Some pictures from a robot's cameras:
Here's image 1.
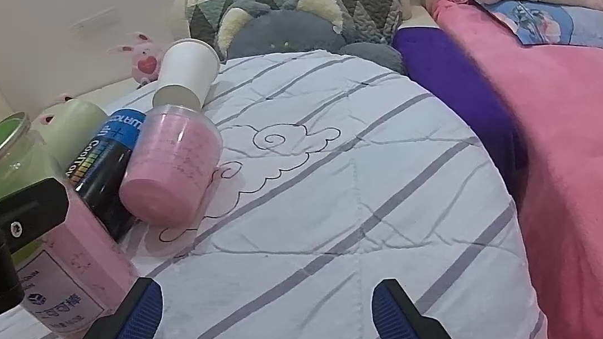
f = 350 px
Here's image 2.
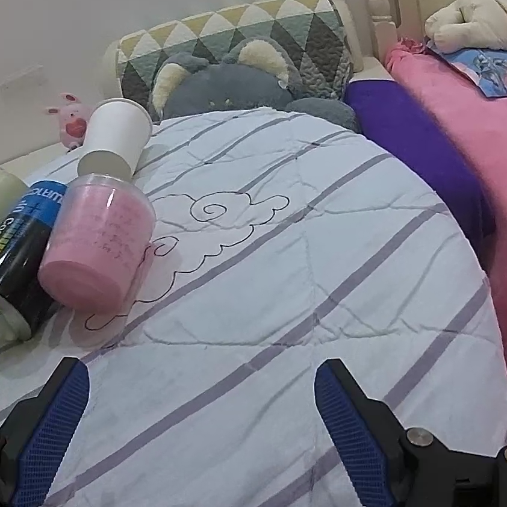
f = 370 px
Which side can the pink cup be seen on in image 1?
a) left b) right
a) left
